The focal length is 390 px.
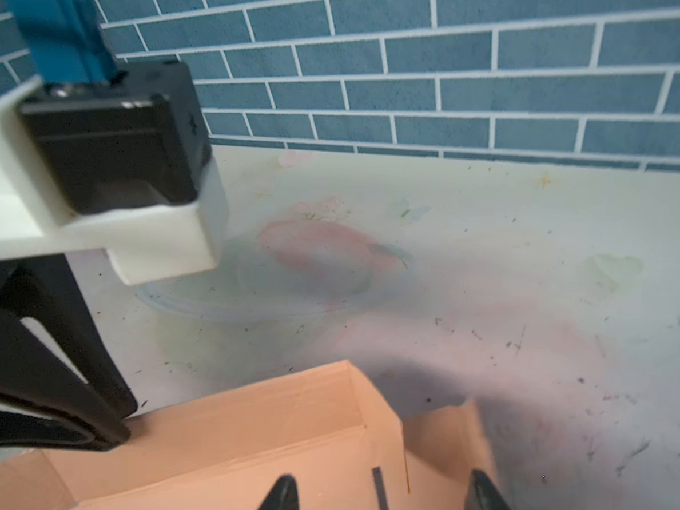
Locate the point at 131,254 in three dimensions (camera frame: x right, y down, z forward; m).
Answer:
(-0.053, 0.000, 0.105)

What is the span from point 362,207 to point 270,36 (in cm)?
25.8

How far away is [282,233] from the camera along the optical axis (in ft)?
1.395

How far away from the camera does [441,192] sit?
0.420 m

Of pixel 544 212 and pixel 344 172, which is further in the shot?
pixel 344 172

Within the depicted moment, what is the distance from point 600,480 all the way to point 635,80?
33.8 cm

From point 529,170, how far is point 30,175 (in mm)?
431

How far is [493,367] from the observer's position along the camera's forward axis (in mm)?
247

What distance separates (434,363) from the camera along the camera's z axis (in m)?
0.261

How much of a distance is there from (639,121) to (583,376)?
274 mm

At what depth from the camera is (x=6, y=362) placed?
122 mm

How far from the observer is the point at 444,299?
0.993 feet

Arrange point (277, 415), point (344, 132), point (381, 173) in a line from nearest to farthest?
1. point (277, 415)
2. point (381, 173)
3. point (344, 132)

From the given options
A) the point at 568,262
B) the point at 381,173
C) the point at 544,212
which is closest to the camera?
the point at 568,262

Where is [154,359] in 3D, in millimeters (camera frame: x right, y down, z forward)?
(-149, 81, 326)

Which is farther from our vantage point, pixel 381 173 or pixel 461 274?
pixel 381 173

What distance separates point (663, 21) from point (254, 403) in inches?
16.62

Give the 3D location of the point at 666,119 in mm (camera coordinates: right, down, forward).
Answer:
(313, -122, 347)

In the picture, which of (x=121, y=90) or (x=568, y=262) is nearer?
(x=121, y=90)

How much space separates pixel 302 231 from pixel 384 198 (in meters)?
0.098

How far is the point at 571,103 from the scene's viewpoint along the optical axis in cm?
38.1

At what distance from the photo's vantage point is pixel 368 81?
48.4cm

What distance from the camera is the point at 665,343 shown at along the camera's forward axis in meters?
0.231
